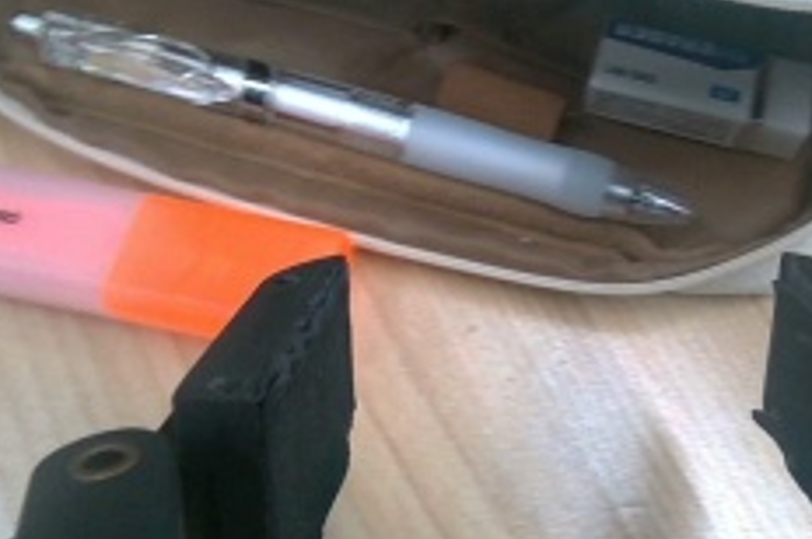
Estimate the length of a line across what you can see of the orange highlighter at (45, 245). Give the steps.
Actual size: about 2.3 cm
Edges: (35, 300), (59, 180)
Apparent size = sqrt((59 - 35)^2 + (300 - 180)^2) = 122 px
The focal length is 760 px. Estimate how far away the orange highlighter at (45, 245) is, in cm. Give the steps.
Depth = focal length * actual size / apparent size = 760 * 2.3 / 122 = 14.3 cm
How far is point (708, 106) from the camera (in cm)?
14.9
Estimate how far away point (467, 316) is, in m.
0.151
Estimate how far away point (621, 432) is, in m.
0.141
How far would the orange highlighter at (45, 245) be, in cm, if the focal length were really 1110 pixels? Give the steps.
Depth = focal length * actual size / apparent size = 1110 * 2.3 / 122 = 20.9 cm
